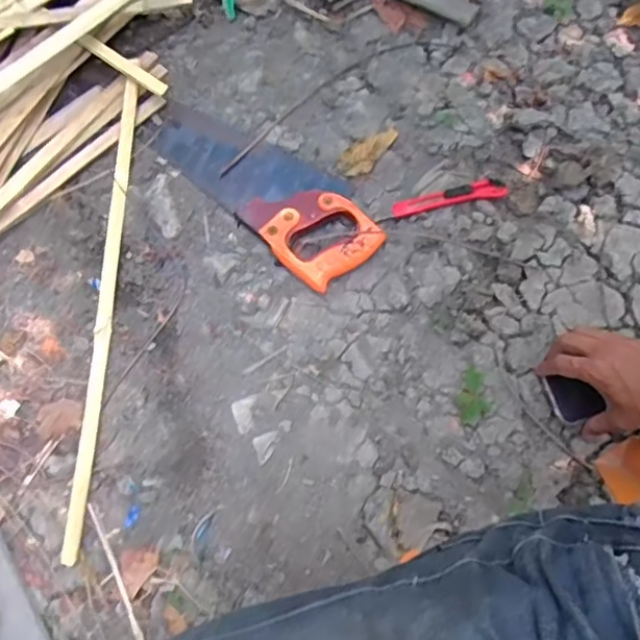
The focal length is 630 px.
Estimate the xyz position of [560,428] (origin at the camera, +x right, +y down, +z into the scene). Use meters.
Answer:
(0.267, 0.121, 0.697)

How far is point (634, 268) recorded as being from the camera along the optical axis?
74.9cm

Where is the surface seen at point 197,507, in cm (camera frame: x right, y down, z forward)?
(-13.8, 21.0, 70.5)

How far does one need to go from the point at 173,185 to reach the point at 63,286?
184 millimetres

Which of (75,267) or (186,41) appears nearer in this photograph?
(75,267)

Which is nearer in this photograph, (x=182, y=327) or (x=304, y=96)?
(x=182, y=327)

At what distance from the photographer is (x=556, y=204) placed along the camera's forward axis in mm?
775

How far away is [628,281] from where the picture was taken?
745 millimetres

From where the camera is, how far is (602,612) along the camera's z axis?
13.02 inches

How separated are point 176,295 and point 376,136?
0.320 metres

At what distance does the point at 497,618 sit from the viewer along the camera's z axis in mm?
344

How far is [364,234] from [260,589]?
0.417 meters

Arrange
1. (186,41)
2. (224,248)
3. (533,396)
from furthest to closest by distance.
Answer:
(186,41) > (224,248) > (533,396)

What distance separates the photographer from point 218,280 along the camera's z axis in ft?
2.488

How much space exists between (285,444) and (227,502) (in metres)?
0.091

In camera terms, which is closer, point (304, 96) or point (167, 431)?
point (167, 431)

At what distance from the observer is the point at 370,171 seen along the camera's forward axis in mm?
796

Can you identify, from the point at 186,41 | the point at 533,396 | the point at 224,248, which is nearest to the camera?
the point at 533,396

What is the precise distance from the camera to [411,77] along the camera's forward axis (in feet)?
2.732

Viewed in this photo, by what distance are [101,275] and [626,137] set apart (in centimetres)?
68.1

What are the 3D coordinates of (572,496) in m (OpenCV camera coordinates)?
(0.280, 0.196, 0.695)

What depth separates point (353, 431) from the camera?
71.9cm

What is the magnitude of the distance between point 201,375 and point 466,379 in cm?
30.4
